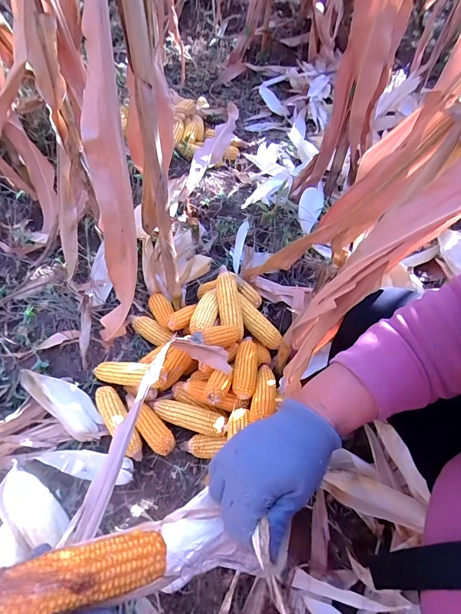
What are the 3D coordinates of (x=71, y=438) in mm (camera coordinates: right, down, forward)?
(-341, 282, 748)

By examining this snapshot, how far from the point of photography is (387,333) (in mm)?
338

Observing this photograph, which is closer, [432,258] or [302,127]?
[432,258]

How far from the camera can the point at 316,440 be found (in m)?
0.298

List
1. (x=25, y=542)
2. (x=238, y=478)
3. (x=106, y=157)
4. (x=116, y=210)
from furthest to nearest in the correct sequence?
(x=25, y=542), (x=116, y=210), (x=106, y=157), (x=238, y=478)

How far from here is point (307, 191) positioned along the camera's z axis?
3.597 feet

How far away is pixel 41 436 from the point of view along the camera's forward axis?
76.1cm

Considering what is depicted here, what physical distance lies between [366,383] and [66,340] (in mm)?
719

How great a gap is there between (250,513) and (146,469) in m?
0.521

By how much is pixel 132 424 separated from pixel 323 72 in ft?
5.573

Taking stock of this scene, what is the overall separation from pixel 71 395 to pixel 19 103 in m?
0.686

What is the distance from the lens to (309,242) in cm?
67.5

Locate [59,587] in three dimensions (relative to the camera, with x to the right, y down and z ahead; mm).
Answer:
(-128, 210, 260)

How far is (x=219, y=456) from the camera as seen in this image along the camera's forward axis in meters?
0.324

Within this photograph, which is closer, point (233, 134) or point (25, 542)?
point (25, 542)

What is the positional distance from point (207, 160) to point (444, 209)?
3.147 feet

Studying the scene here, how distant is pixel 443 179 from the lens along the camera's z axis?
14.89 inches

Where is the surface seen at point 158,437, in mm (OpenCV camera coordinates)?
(-146, 266, 709)

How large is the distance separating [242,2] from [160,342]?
190.8cm

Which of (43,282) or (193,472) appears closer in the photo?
(193,472)

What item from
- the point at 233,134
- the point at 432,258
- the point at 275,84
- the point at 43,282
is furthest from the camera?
the point at 275,84

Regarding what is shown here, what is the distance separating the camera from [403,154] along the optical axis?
46.6 centimetres

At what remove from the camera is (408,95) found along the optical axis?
145.9 cm
